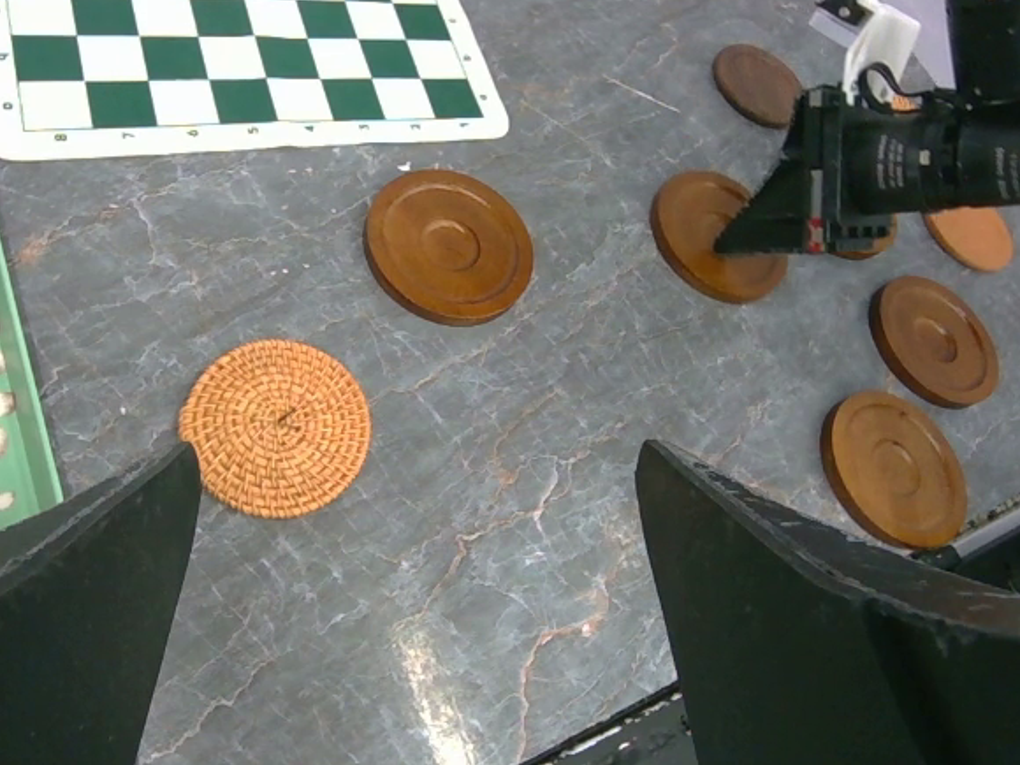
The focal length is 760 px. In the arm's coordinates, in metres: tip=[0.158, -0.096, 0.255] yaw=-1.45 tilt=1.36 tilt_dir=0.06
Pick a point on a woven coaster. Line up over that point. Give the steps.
Woven coaster: pixel (276, 426)
Spot straight below the gripper: (275, 634)
Gap right in the image ≈ -0.010 m
Gap up in the image ≈ 0.103 m
Image right, in the arm's axes = (cos(yaw), sin(yaw)) = (cos(-1.45), sin(-1.45)) = (0.121, -0.993)
Image up, in the arm's axes = (-sin(yaw), cos(yaw)) = (0.993, 0.121)
Move = gap right × image right + gap up × image up = -0.010 × (0.121, -0.993) + 0.103 × (0.993, 0.121) = (0.101, 0.022) m
Goal = tip + move = (0.158, -0.096) + (0.101, 0.022) = (0.259, -0.074) m
Distance to move = √(0.101² + 0.022²) = 0.103 m
Lined up before moving (within 0.02 m)? 0.103 ≥ 0.02, so no
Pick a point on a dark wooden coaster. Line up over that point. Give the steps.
Dark wooden coaster: pixel (449, 245)
Spot straight below the gripper: (275, 634)
Gap right in the image ≈ 0.086 m
Gap up in the image ≈ 0.236 m
Image right, in the arm's axes = (cos(yaw), sin(yaw)) = (cos(-1.45), sin(-1.45)) = (0.121, -0.993)
Image up, in the arm's axes = (-sin(yaw), cos(yaw)) = (0.993, 0.121)
Move = gap right × image right + gap up × image up = 0.086 × (0.121, -0.993) + 0.236 × (0.993, 0.121) = (0.245, -0.057) m
Goal = tip + move = (0.158, -0.096) + (0.245, -0.057) = (0.403, -0.153) m
Distance to move = √(0.245² + (-0.057)²) = 0.252 m
Lined up before moving (within 0.02 m)? 0.252 ≥ 0.02, so no
